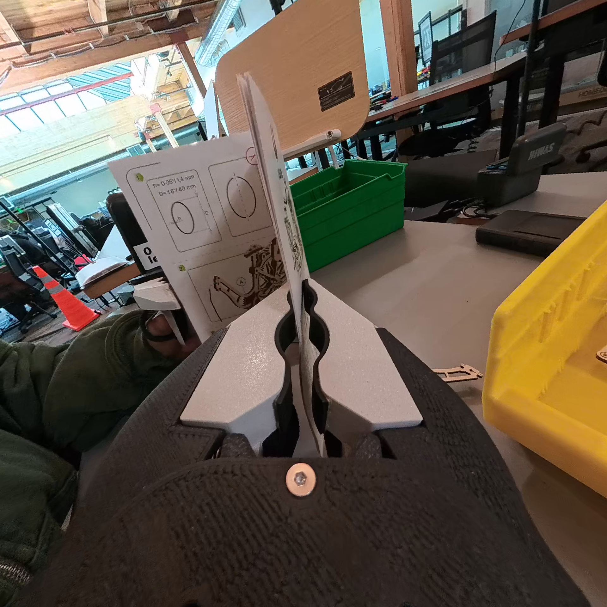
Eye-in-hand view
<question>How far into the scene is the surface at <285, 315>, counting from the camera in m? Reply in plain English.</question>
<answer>The camera is 0.104 m from the surface at <285, 315>.</answer>
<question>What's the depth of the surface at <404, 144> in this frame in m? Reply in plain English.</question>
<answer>2.074 m.</answer>
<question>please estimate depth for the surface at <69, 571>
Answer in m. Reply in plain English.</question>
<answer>Looks like 0.042 m.</answer>
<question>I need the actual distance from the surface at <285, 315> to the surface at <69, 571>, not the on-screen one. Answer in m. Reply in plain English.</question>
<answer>Just about 0.080 m.</answer>
